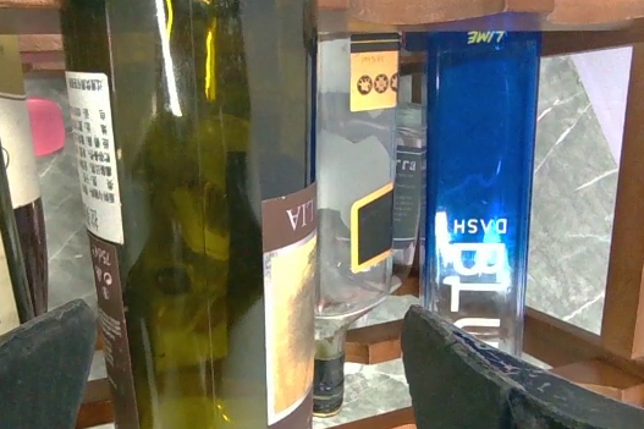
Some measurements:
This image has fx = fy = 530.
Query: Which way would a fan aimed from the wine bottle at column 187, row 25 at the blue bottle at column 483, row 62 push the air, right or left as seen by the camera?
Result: right
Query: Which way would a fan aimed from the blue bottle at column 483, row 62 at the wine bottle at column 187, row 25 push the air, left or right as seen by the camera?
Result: left
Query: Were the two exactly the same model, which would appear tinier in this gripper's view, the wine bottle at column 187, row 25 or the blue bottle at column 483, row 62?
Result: the blue bottle
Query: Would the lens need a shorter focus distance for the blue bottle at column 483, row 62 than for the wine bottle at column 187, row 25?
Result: no
